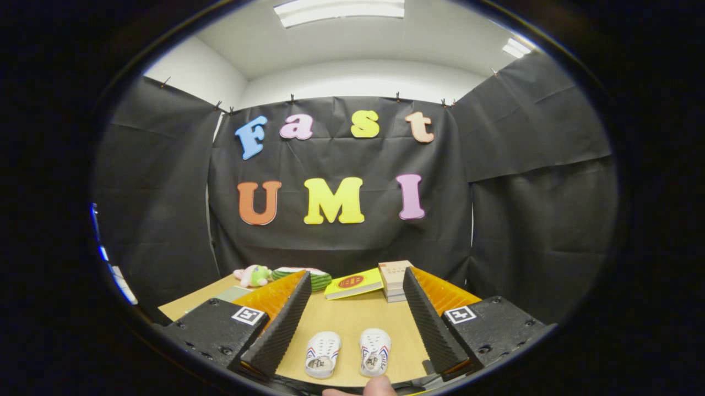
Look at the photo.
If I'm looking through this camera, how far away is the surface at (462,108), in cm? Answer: ~105.3 cm.
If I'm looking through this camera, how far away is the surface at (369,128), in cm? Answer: ~118.1 cm.
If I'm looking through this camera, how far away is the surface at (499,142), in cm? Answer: ~76.6 cm.
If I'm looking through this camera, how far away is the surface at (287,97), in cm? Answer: ~145.1 cm.
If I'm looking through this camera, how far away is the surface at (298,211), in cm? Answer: ~107.9 cm.
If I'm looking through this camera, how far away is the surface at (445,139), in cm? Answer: ~114.5 cm.
